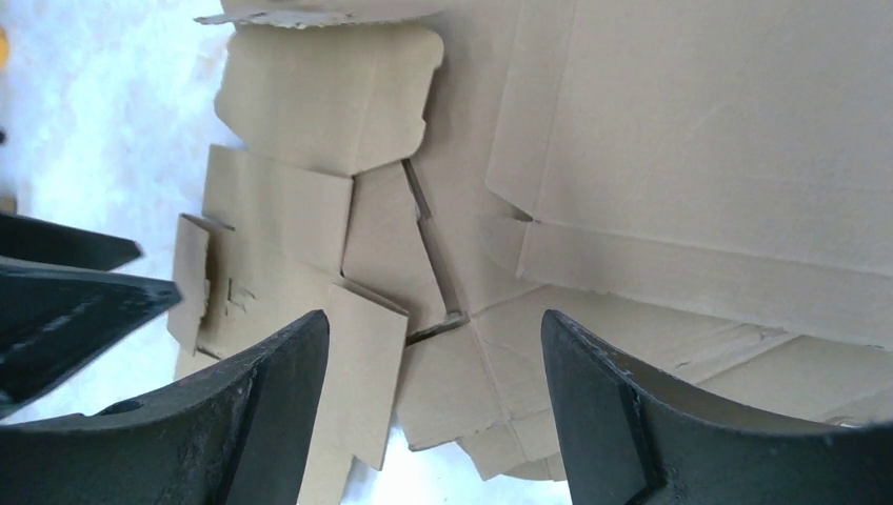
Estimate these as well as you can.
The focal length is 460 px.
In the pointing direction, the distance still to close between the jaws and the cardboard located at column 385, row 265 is 84 millimeters.
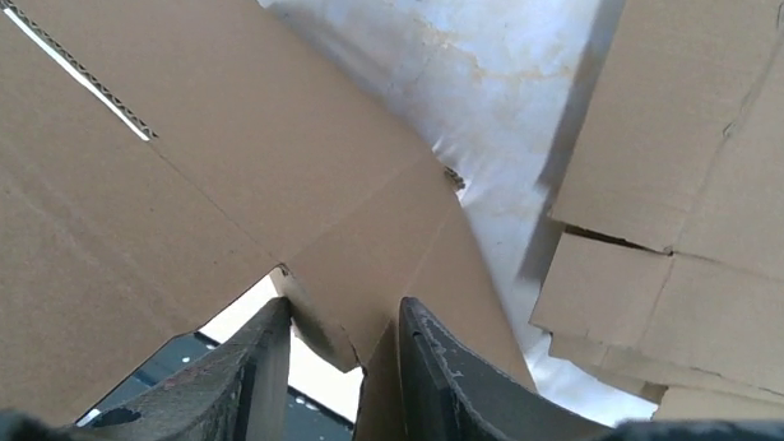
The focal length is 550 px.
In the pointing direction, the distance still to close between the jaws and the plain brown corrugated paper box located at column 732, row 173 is 106 millimeters.
